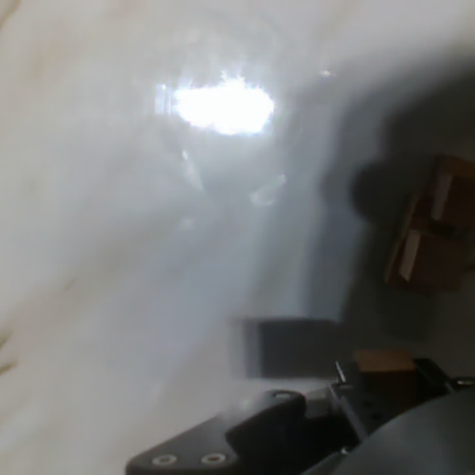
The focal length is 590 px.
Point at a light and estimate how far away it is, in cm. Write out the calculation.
Pixel: (230, 107)
Edge pixels: (173, 106), (273, 106)
Size in the image = 273 - 173 = 100 px
Physical size: about 4.4 cm
Distance = focal length * physical size / size in the image = 590 * 4.4 / 100 = 26.0 cm
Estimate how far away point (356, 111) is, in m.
0.261
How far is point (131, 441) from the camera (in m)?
0.281
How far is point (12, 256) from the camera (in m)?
0.269
